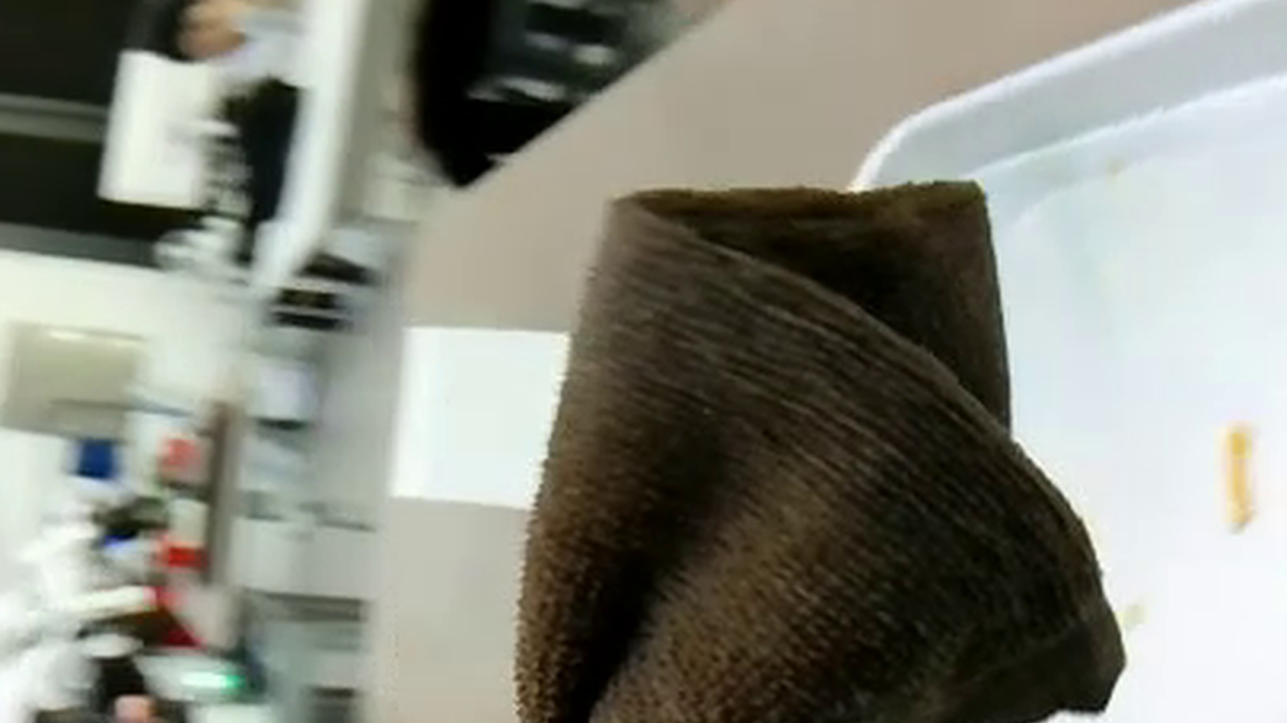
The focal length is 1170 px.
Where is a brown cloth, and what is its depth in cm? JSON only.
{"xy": [810, 578], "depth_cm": 10.7}
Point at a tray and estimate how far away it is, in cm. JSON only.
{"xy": [1285, 202], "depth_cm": 26.5}
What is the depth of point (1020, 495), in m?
0.10
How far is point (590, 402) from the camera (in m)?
0.12
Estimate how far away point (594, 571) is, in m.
0.12
